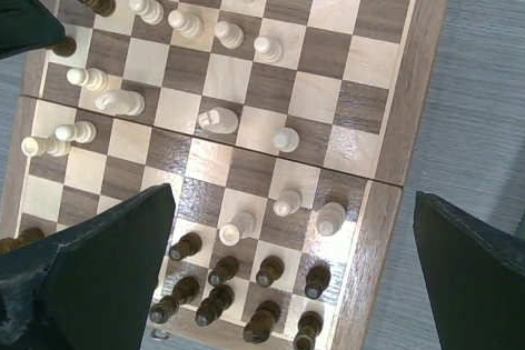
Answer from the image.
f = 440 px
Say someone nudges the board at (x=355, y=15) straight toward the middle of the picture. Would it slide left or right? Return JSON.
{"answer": "left"}

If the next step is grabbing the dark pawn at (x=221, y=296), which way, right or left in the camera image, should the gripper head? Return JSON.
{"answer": "left"}

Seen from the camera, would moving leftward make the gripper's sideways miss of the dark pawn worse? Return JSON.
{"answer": "no"}

